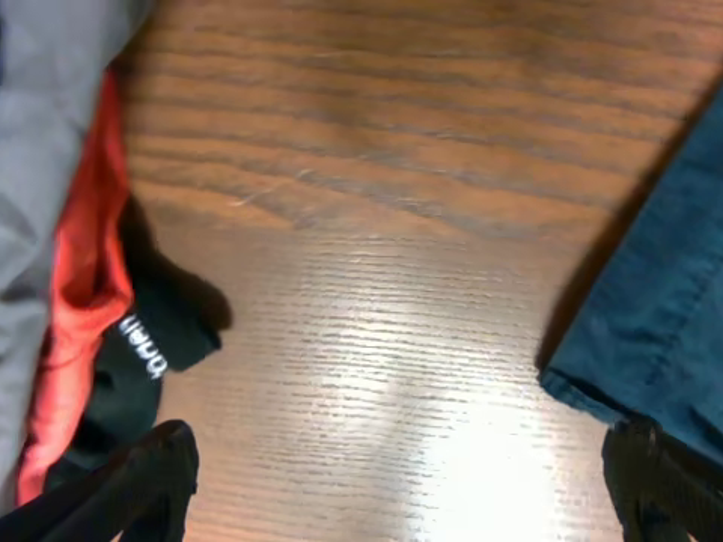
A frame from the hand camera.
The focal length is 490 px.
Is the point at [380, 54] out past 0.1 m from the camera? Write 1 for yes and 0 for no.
1
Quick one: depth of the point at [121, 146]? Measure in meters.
approximately 0.214 m
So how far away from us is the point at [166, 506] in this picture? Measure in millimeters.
approximately 88 mm
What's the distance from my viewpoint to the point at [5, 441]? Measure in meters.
approximately 0.190 m
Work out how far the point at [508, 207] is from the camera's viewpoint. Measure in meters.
approximately 0.198 m
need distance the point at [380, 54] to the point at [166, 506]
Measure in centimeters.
approximately 16.8 cm
